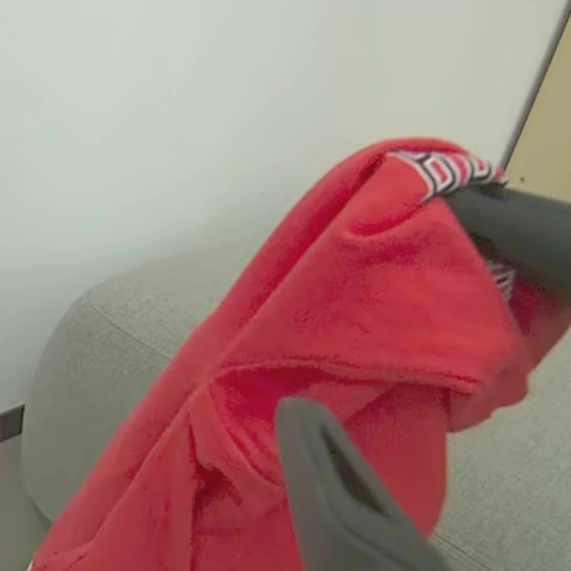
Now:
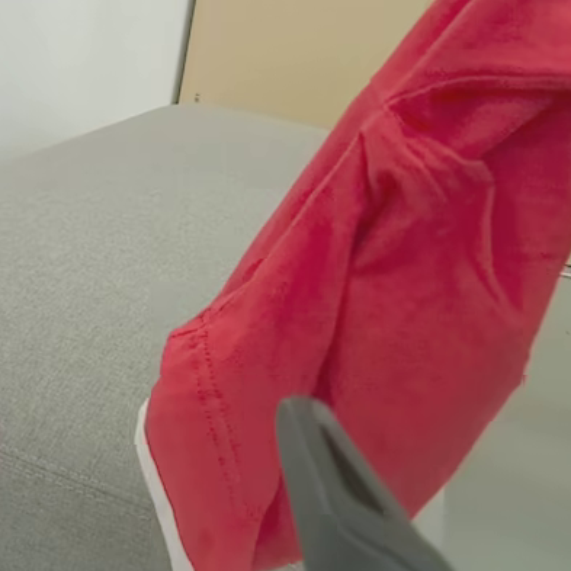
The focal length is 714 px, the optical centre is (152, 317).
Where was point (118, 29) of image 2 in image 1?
[455, 105]
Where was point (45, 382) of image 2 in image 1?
hidden
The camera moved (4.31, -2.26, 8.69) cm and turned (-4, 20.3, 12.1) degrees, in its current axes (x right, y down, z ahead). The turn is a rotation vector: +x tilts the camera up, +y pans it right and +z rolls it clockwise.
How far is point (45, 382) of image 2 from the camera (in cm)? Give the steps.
Match in image 1: hidden, so can't triangulate
Depth by eye ~ 43.2 cm
